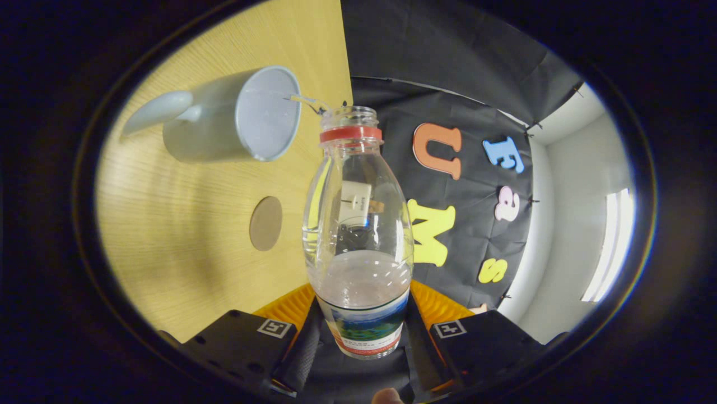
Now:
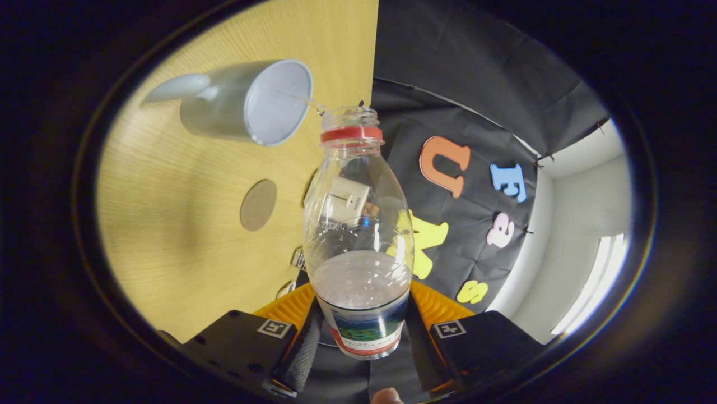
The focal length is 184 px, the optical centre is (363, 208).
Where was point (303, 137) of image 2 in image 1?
[296, 148]
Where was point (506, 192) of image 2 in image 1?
[504, 165]
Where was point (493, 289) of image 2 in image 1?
[512, 264]
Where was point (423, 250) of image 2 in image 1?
[435, 237]
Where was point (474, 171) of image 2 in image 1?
[468, 151]
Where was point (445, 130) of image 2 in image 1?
[432, 116]
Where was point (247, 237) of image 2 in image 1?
[261, 258]
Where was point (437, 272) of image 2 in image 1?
[454, 257]
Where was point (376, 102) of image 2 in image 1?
[358, 100]
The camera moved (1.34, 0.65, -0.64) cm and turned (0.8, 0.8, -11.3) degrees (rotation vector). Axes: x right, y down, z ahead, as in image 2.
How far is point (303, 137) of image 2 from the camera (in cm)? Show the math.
Same point in image 1: (296, 148)
Lens distortion: too large to triangulate
Depth by eye ~ 38.9 cm
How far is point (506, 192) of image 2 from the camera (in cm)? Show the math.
Same point in image 1: (504, 165)
Lens distortion: too large to triangulate
Depth by eye ~ 98.7 cm
